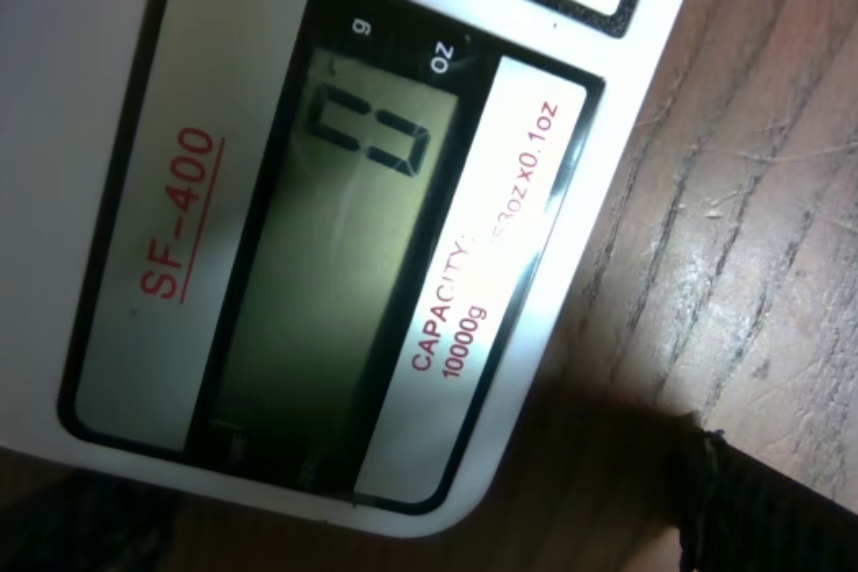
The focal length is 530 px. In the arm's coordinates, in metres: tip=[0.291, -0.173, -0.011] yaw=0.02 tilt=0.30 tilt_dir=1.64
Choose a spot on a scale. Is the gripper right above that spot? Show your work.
Scale: at (257, 186)
Going straight down, the gripper lands at: (425, 470)
Offset right in the picture ≈ -0.021 m
Offset up in the picture ≈ 0.049 m
Picture right, in the arm's axes = (cos(yaw), sin(yaw)) = (cos(0.02), sin(0.02)) = (1.000, 0.020)
Picture up, in the arm's axes = (-sin(yaw), cos(yaw)) = (-0.020, 1.000)
Move = offset right * picture right + offset up * picture up = -0.021 * (1.000, 0.020) + 0.049 * (-0.020, 1.000) = (-0.022, 0.049) m
Goal = tip + move = (0.291, -0.173) + (-0.022, 0.049) = (0.269, -0.124) m
Distance to move = sqrt((-0.022)^2 + 0.049^2) = 0.054 m
Lined up (within 0.02 m)? 0.054 >= 0.02, so no
